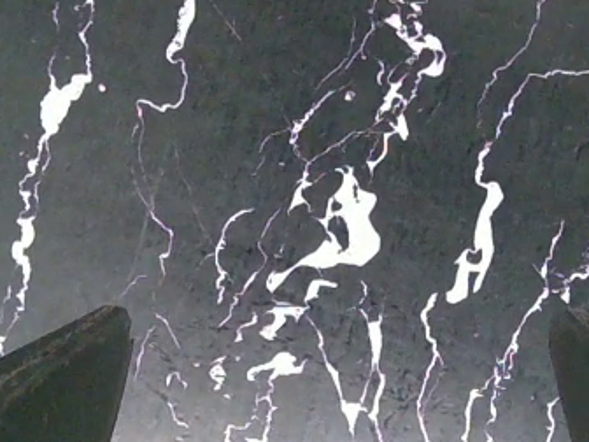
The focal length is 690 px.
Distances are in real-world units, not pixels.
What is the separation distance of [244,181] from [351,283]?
6.0 centimetres

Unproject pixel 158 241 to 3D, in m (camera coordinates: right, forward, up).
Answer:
(-0.054, 0.281, -0.008)

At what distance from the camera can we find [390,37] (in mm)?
279

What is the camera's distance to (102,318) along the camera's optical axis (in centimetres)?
13.9

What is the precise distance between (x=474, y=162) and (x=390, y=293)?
6.4 cm

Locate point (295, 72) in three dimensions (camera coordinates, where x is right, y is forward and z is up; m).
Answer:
(0.001, 0.280, 0.060)

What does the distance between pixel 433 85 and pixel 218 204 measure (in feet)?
0.329

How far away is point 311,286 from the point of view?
280 mm

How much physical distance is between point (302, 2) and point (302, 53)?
2.1cm

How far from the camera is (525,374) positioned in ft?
0.916

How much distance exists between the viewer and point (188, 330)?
11.05 inches

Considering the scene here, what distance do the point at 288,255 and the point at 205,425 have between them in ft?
0.252

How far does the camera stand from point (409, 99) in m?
0.279

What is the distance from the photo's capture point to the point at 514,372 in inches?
10.99

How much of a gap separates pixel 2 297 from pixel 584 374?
231mm

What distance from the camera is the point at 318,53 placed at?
0.918 ft

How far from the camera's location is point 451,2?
27.9cm

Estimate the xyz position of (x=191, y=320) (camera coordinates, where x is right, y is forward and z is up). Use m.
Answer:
(-0.041, 0.281, -0.040)
